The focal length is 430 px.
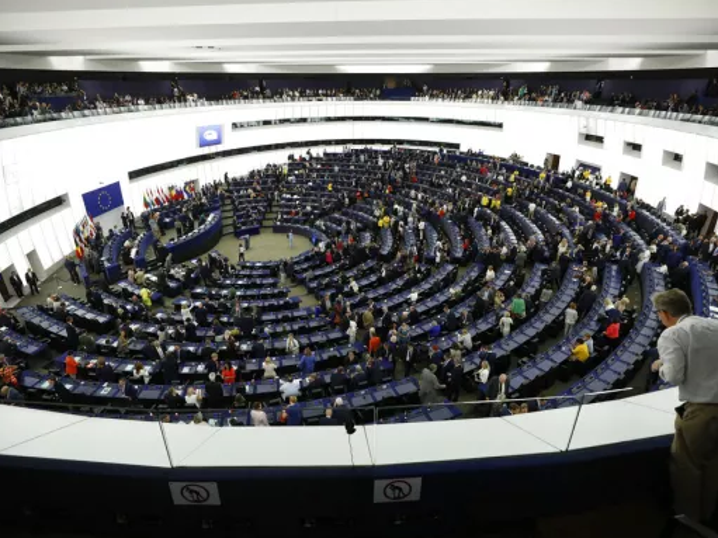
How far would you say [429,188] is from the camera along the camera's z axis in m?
24.7

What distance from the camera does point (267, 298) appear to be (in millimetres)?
15140

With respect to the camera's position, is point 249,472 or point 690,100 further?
point 690,100

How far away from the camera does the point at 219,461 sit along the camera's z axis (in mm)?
2991

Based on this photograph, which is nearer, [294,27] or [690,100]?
[294,27]

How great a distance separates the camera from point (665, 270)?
41.3 feet

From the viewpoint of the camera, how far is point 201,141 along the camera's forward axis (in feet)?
90.2

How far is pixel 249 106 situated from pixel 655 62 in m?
23.7

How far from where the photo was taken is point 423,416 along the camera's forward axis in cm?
351

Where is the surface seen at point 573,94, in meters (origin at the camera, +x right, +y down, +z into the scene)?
(13.51, -10.97, 27.56)

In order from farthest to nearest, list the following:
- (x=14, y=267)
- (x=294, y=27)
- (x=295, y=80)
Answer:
(x=295, y=80) > (x=14, y=267) > (x=294, y=27)

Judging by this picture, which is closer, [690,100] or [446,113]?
[690,100]

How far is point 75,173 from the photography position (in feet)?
64.2

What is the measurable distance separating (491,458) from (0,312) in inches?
637

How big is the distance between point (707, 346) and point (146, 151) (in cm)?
2669

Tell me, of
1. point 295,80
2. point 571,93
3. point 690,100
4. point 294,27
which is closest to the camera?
point 294,27

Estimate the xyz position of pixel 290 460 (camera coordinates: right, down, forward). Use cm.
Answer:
(-48, 133, 301)

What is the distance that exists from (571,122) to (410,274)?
17.5 m

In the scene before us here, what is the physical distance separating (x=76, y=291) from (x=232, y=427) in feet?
55.0

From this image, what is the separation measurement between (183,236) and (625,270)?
1805cm

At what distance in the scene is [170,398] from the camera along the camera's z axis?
8523mm

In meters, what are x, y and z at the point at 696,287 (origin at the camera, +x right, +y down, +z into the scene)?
(8.68, 0.47, 11.39)

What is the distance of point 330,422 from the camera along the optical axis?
6.24 m
